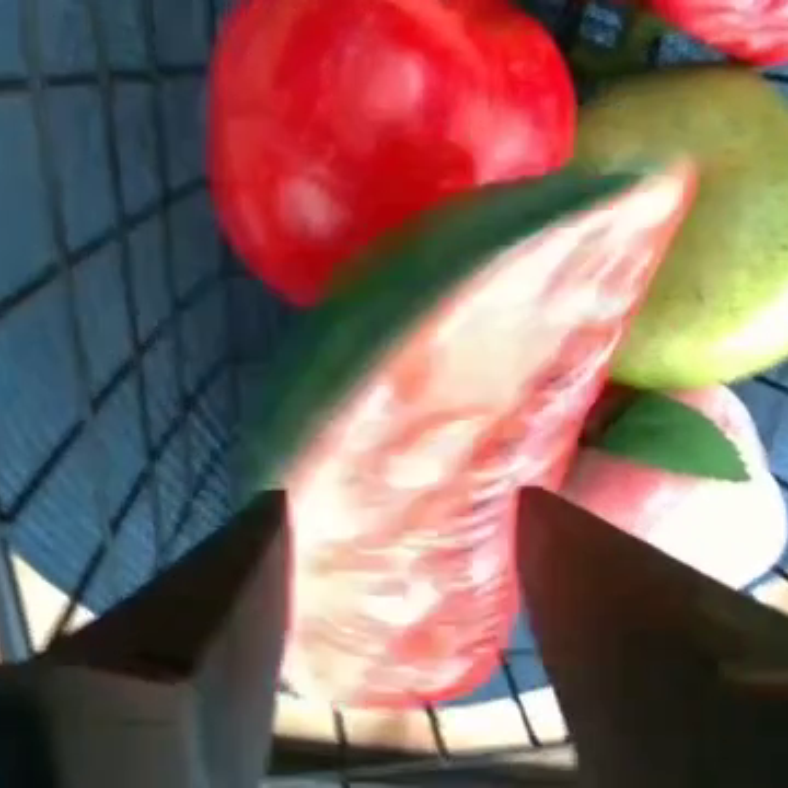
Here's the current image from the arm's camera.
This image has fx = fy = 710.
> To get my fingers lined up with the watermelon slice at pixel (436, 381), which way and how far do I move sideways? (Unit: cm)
0.4 centimetres to the right.
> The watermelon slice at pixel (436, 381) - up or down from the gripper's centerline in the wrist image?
Up.
